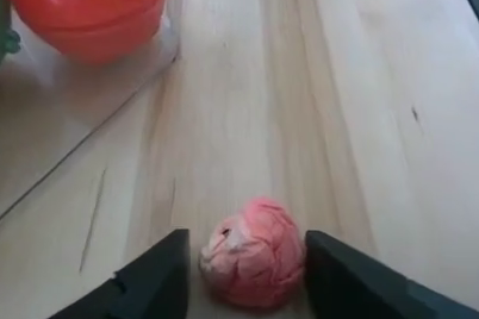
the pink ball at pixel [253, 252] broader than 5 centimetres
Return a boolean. False
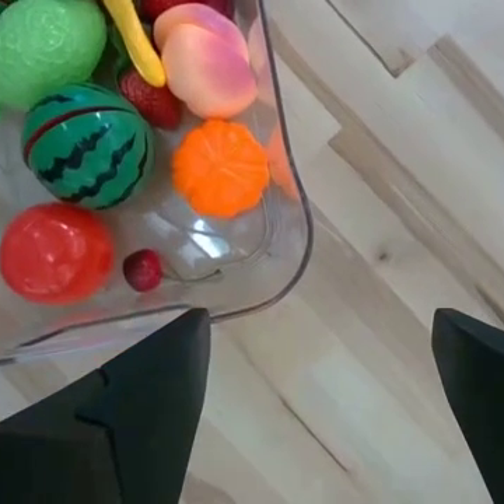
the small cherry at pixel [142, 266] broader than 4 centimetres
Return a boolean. False
